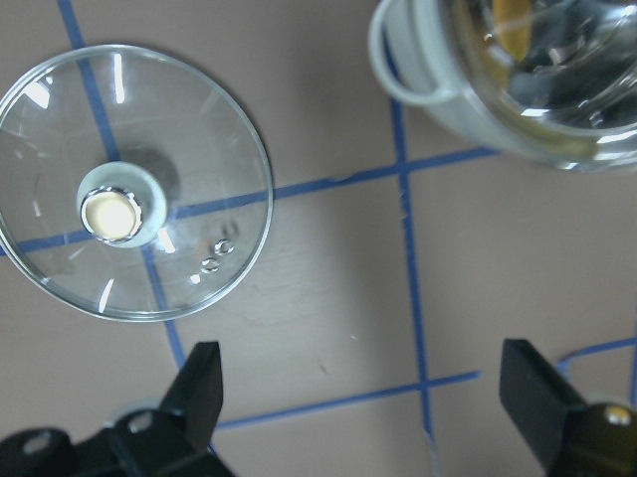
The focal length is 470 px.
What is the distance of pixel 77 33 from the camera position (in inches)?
13.72

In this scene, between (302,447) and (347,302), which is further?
(302,447)

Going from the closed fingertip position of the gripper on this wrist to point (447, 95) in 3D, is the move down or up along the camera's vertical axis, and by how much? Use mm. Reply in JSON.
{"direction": "up", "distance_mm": 120}

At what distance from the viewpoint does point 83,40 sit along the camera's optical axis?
350 mm

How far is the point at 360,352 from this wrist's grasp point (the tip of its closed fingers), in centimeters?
32.2

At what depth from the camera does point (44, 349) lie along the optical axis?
43.8cm

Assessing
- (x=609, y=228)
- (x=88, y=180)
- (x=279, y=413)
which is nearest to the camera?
(x=88, y=180)

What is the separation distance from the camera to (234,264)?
0.425 m

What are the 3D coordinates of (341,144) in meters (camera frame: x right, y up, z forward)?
(0.013, 0.079, 0.395)

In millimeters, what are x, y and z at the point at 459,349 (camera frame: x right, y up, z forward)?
(136, -116, 480)

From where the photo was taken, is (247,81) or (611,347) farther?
(611,347)

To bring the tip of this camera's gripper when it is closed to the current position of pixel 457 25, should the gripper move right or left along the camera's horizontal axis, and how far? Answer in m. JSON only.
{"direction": "right", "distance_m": 0.058}

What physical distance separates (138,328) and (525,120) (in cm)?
37.2

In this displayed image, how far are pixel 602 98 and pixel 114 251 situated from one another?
0.409 meters

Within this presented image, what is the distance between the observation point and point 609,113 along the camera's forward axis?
0.322m

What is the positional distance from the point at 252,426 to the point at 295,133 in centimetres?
31.0

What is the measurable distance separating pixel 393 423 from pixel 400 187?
26.5 centimetres

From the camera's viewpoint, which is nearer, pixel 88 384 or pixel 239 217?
pixel 239 217

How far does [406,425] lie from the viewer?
1.670ft

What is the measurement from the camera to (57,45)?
35.0cm

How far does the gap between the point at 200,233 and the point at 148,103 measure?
0.376 ft

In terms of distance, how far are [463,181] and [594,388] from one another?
29.5 cm

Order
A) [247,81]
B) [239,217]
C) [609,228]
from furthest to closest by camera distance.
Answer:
1. [609,228]
2. [239,217]
3. [247,81]

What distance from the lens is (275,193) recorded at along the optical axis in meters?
0.405

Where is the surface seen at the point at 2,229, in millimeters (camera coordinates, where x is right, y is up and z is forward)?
(-275, 7, 394)

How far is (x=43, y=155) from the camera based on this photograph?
377mm

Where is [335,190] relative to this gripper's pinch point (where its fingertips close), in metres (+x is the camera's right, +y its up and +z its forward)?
(-0.003, 0.080, 0.250)
